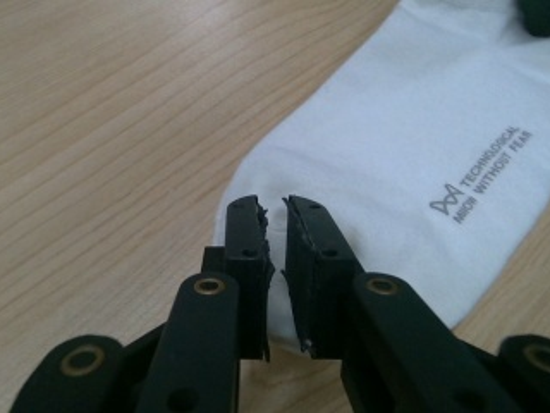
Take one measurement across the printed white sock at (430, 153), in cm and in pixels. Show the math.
Actual size ≈ 8.7 cm
Opposite edges: (326, 83), (532, 222)
Size in pixels = √((532 − 326)² + (222 − 83)²) = 249 px
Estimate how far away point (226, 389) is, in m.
0.048
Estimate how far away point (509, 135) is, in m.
0.124
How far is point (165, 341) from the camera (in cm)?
5.7
